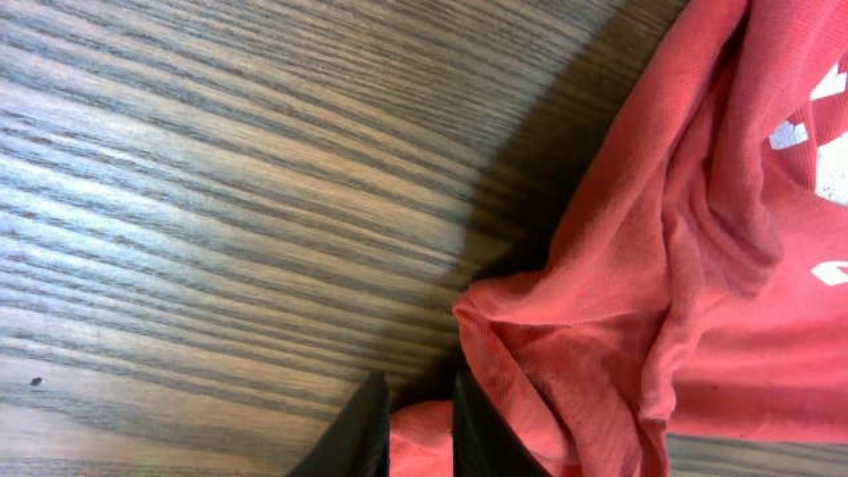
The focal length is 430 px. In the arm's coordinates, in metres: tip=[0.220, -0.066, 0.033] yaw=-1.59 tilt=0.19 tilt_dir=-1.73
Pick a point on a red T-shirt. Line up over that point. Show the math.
Red T-shirt: at (672, 330)
Going straight down, the gripper lands at: (393, 275)
Gap right in the picture ≈ 0.094 m
Gap up in the picture ≈ -0.021 m
Picture right, in the arm's axes = (cos(yaw), sin(yaw)) = (cos(-1.59), sin(-1.59)) = (-0.019, -1.000)
Picture up, in the arm's axes = (-sin(yaw), cos(yaw)) = (1.000, -0.019)
Move = gap right · picture right + gap up · picture up = 0.094 · (-0.019, -1.000) + (-0.021) · (1.000, -0.019) = (-0.023, -0.094) m
Target = tip + move = (0.220, -0.066) + (-0.023, -0.094) = (0.197, -0.160) m
Distance to move = √((-0.023)² + (-0.094)²) = 0.097 m
Lined up before moving (within 0.02 m)? 0.097 ≥ 0.02, so no
